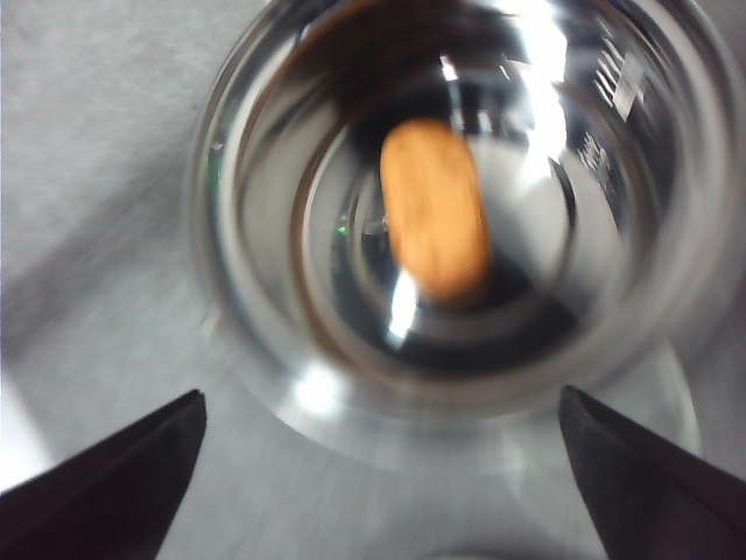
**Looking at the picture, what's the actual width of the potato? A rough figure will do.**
~48 millimeters

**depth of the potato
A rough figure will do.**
~256 millimeters

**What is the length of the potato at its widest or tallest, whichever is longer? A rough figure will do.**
~101 millimeters

